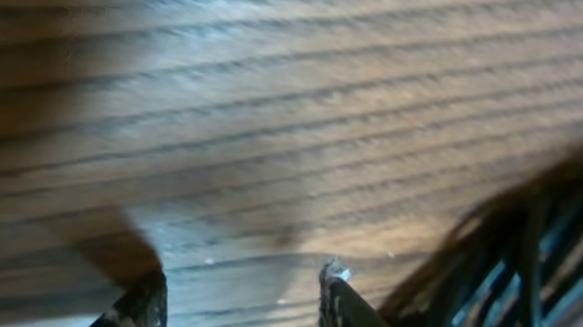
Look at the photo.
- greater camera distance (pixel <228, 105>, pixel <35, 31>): pixel <228, 105>
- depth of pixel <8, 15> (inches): 2.4
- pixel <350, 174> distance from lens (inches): 4.2
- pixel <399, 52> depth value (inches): 3.9
